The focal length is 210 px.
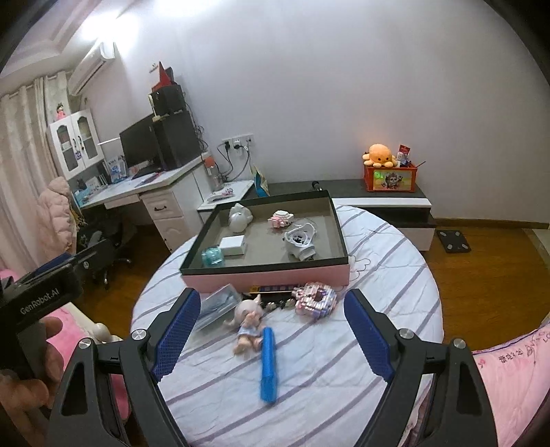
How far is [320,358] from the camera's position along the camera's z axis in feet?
0.752

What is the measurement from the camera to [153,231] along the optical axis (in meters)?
2.219

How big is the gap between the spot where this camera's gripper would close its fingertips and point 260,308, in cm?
17.7

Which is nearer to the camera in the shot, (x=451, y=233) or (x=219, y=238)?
(x=219, y=238)

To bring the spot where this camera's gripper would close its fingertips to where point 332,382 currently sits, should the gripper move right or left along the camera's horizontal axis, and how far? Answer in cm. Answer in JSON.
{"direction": "right", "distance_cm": 7.1}

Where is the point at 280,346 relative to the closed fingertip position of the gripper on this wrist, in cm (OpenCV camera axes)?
(1.1, 11.0, 12.7)

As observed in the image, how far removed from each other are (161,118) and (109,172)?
4.510 ft

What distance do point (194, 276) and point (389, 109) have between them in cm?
139.9

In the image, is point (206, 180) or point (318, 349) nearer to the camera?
point (318, 349)

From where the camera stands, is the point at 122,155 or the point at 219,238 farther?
the point at 122,155

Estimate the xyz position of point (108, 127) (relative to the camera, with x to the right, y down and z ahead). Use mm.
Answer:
(-1724, -1150, 1532)

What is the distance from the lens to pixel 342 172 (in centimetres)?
135.2

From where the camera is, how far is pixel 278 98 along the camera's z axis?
115.5 cm

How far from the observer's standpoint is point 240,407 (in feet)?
0.622

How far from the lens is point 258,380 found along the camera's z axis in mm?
219

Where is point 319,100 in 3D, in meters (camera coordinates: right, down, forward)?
(0.305, -0.843, 1.106)

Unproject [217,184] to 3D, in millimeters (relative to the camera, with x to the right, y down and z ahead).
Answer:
(-394, -385, 1509)

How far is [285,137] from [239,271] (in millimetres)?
1230

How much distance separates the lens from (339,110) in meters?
1.114

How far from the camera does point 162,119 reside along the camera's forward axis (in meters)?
1.059

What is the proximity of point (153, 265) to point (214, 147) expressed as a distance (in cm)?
114.3

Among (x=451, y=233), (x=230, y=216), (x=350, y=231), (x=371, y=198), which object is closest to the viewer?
(x=350, y=231)

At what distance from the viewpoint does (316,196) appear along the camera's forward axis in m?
0.481

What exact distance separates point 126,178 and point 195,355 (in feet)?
6.983

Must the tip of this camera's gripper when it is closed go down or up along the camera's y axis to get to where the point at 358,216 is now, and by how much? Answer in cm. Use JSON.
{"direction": "up", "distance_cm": 8.2}

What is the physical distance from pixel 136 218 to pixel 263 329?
2590 mm

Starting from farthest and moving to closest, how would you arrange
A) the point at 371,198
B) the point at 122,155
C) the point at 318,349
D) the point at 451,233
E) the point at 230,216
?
the point at 122,155
the point at 451,233
the point at 371,198
the point at 230,216
the point at 318,349
